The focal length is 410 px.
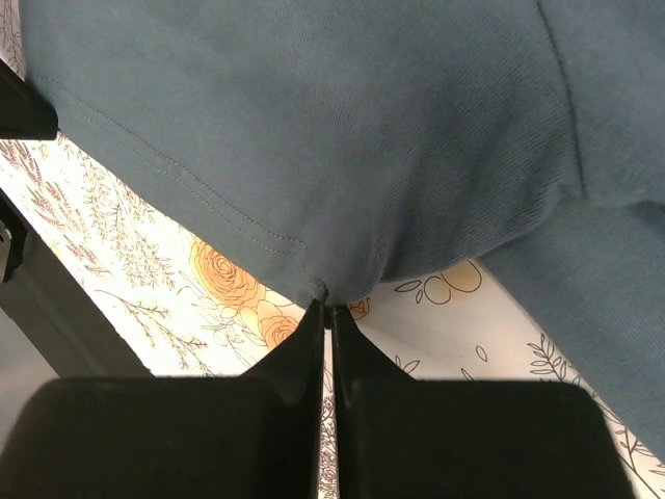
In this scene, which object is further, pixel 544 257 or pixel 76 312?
pixel 76 312

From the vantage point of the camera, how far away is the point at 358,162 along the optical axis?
12.1 centimetres

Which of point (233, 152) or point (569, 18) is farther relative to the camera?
point (233, 152)

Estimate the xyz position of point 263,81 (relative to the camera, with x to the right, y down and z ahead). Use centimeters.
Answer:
(-2.2, -5.4, 12.8)

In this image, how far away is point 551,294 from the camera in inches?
4.21

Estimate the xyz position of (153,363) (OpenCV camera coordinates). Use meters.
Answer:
(-0.106, 0.064, 0.238)

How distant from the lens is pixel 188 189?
6.48 inches

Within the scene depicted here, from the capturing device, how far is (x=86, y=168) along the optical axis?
0.195m

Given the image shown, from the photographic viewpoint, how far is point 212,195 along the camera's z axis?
0.523ft

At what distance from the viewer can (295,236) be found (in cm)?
14.6

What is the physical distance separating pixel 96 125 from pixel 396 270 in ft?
0.480

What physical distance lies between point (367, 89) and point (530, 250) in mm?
60

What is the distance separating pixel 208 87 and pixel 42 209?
155 mm

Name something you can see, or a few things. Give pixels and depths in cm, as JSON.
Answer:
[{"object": "blue-grey t-shirt", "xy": [343, 146], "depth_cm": 12.2}]

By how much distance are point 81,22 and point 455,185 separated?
156 mm

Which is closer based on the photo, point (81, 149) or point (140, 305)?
point (81, 149)

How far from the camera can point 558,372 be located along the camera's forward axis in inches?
4.76

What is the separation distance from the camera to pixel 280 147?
0.443ft
